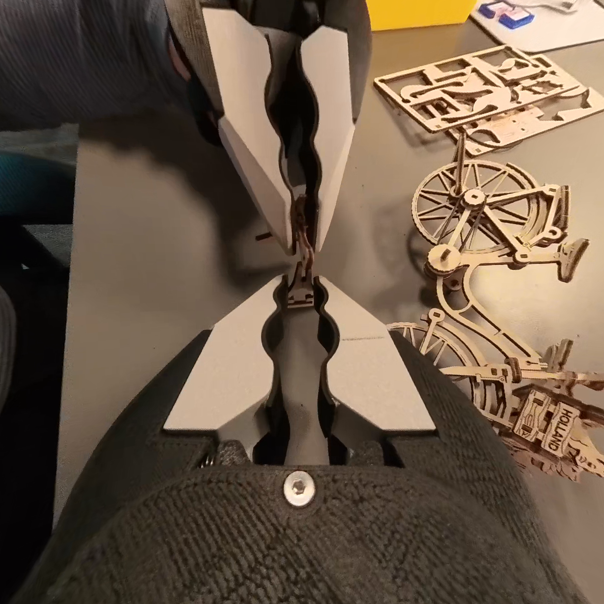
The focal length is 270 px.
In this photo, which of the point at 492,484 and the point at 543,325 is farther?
the point at 543,325

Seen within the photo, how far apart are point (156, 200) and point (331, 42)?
0.142 meters

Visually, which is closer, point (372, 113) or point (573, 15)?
point (372, 113)

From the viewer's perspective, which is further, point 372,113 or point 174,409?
point 372,113

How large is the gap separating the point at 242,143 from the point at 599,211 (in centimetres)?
26.9

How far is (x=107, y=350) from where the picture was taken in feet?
0.488

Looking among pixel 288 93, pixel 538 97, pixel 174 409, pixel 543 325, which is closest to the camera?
pixel 174 409

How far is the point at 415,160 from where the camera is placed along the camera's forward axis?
21.7cm

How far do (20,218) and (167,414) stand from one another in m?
0.356

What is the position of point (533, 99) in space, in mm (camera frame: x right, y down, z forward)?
(200, -175, 233)

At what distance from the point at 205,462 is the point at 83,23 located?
25.2cm

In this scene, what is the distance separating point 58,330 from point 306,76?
291 millimetres

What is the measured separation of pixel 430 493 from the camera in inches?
1.93

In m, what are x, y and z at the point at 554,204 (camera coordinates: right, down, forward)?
(0.138, -0.053, 0.147)

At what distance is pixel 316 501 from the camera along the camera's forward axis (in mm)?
48

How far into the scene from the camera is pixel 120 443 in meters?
0.061

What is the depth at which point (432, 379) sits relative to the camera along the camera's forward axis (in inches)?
3.01

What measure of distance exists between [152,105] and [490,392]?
29.5 cm

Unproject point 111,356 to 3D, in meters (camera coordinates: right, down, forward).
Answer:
(-0.106, 0.030, 0.148)

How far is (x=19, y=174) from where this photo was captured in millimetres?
286

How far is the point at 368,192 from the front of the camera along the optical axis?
20.1 centimetres

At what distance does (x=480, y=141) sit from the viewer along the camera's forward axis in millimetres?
229

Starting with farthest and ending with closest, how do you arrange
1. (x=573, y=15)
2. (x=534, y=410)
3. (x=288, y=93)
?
(x=573, y=15) → (x=288, y=93) → (x=534, y=410)
